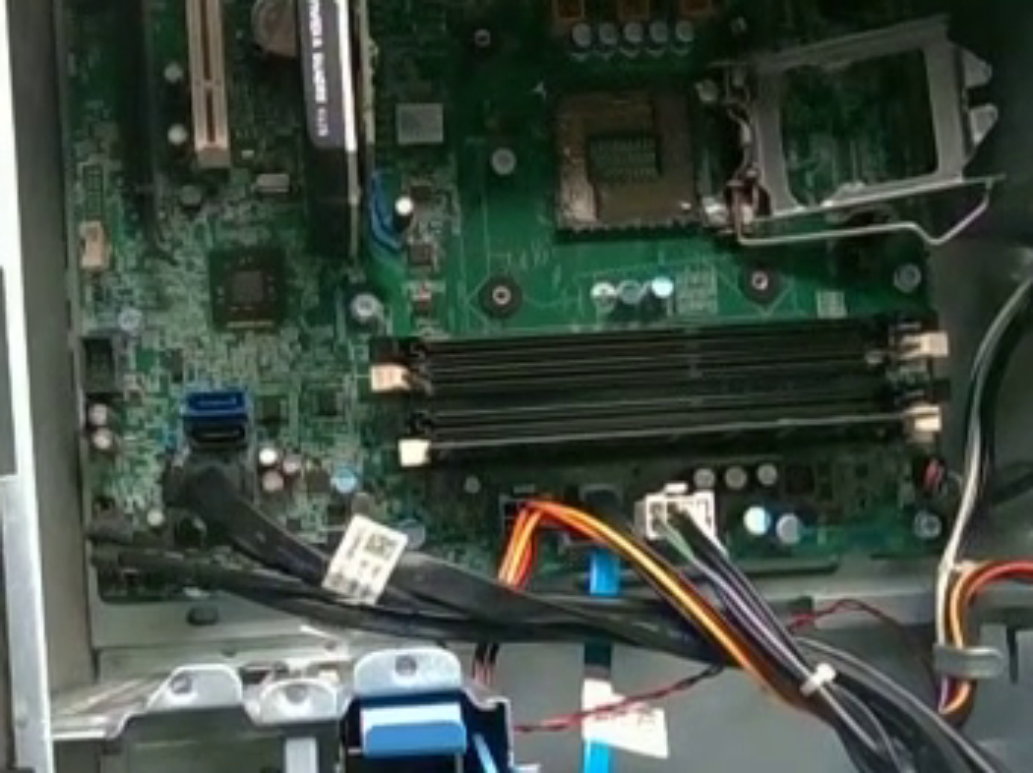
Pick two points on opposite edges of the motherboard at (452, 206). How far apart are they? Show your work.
Real span ≈ 25.0 cm
Opposite edges: (69, 206), (978, 206)
Span in the image = 978 − 69 = 909 px
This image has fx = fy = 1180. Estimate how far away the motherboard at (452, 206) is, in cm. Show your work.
Depth = focal length × real span / span in the image = 1180 × 25.0 / 909 = 32.5 cm
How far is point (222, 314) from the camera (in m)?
0.330
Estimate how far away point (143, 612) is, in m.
0.335
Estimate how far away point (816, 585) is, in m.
0.342
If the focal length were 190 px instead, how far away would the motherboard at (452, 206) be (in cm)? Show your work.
Depth = focal length × real span / span in the image = 190 × 25.0 / 909 = 5.2 cm
